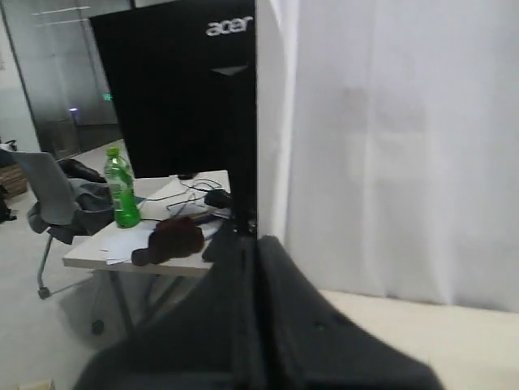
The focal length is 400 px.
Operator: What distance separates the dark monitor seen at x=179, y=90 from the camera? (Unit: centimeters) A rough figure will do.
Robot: It's about 90 cm away.
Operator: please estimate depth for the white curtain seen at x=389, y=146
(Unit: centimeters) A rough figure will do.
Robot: Maybe 60 cm.
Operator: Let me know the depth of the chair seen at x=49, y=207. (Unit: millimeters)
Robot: It's about 1960 mm away.
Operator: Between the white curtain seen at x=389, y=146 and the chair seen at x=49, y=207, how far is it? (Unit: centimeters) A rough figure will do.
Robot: Best guess: 183 cm.
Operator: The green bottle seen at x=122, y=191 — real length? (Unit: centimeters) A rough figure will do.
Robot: About 23 cm, I think.
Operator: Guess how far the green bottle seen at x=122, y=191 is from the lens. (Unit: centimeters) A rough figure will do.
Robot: About 111 cm from the camera.
